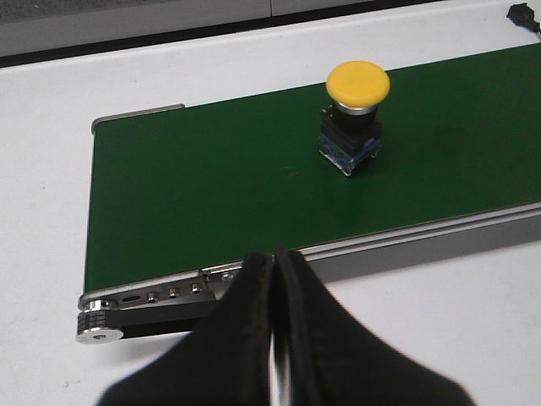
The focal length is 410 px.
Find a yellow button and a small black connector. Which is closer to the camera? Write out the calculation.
Yellow button: at (357, 84), depth ≈ 24.8 cm
Small black connector: at (521, 14), depth ≈ 48.1 cm
Comparison: 24.8 < 48.1
Closer: yellow button
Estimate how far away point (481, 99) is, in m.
0.341
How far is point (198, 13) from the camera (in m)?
0.503
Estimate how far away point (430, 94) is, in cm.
34.8
